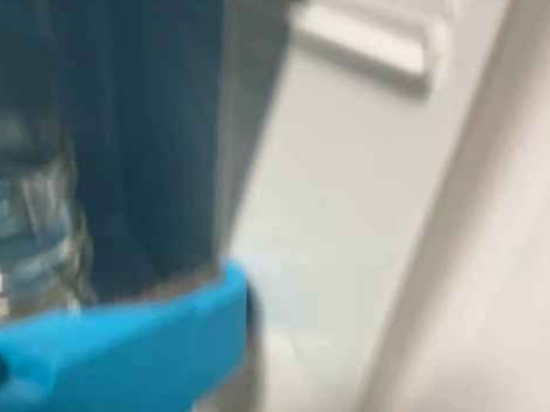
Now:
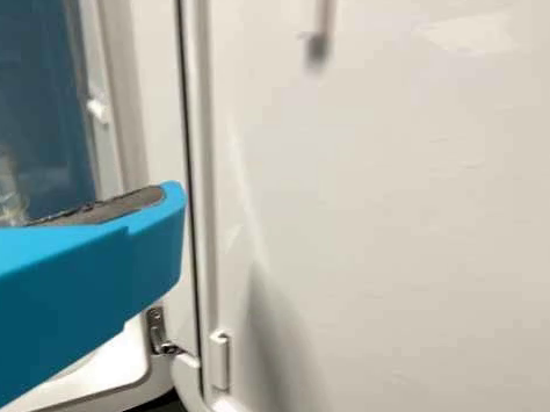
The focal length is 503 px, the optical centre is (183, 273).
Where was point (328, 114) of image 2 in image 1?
out of view
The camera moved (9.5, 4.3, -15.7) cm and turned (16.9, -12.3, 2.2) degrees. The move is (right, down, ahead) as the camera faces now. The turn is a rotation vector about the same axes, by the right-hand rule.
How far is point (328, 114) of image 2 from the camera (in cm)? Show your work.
Match in image 1: out of view, so can't triangulate
Depth by eye ≈ 16.8 cm
